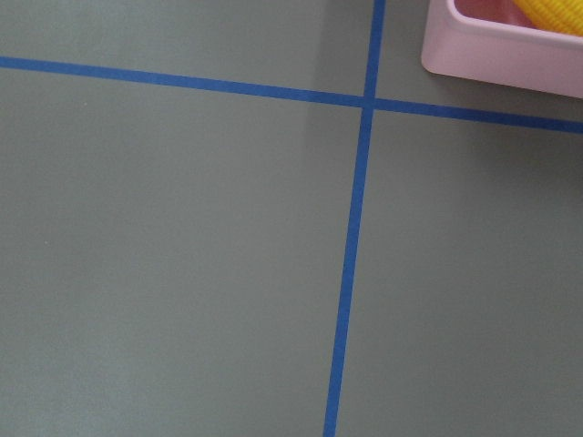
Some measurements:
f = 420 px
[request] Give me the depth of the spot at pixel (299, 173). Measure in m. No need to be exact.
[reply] 0.36 m.
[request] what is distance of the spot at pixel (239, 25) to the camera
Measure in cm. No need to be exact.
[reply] Roughly 37 cm from the viewpoint.
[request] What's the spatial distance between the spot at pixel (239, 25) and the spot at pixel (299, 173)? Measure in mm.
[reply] It's about 138 mm.
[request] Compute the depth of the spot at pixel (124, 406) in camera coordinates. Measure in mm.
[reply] Roughly 356 mm from the viewpoint.
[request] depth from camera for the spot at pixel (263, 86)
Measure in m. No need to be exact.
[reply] Roughly 0.36 m from the viewpoint.
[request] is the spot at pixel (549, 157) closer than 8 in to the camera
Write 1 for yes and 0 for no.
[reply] 0
